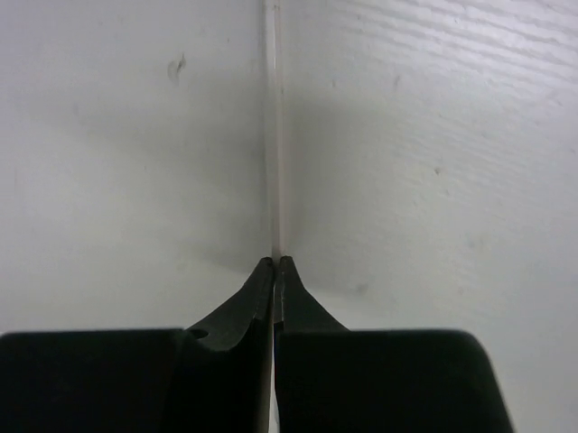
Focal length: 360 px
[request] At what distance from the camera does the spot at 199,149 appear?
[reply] 15.1 centimetres, roughly.
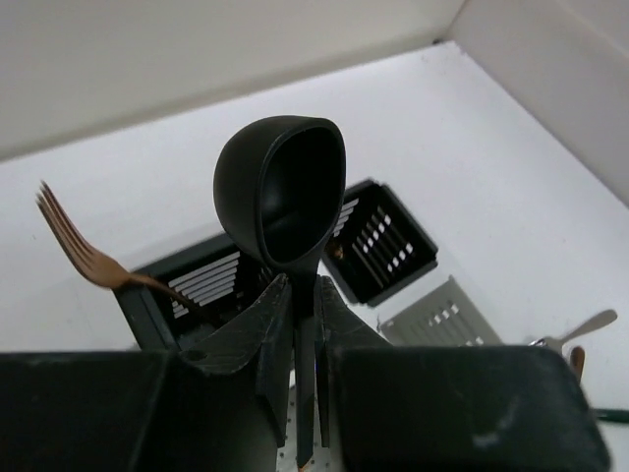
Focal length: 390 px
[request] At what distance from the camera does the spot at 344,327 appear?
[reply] 9.0 centimetres, roughly.
